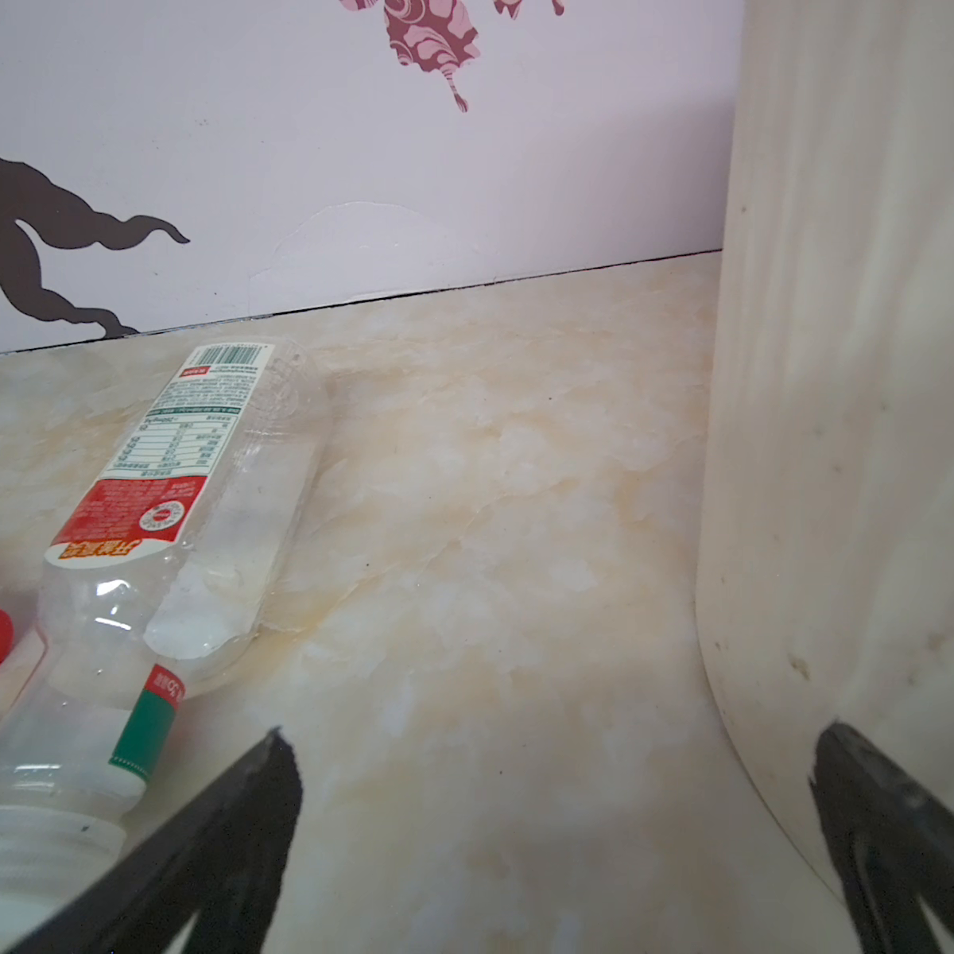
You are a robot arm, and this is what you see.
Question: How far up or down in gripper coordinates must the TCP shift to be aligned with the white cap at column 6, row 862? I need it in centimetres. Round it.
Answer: Down by 5 centimetres.

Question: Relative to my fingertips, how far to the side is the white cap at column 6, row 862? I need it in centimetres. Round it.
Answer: Left by 13 centimetres.

